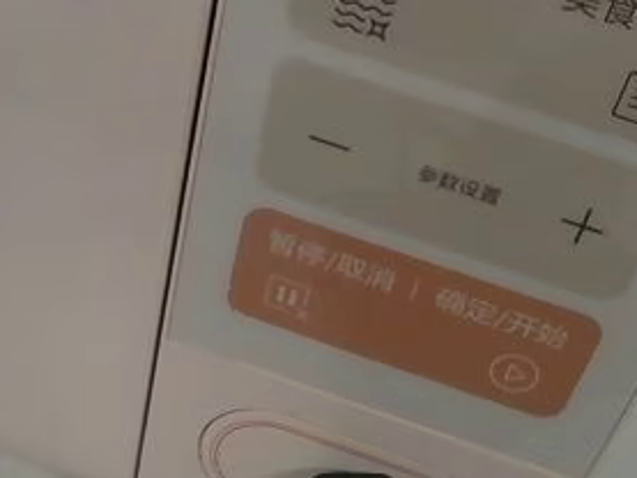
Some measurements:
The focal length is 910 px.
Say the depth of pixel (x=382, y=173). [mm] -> Approx. 135 mm.
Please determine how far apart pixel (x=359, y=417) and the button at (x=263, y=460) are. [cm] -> Approx. 2.5 cm.
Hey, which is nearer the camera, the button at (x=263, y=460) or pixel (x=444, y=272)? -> Pixel (x=444, y=272).
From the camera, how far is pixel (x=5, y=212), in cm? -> Approx. 16.0 cm.
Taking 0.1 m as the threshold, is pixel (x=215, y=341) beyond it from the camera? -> Yep.
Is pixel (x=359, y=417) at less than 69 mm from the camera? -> Nope.
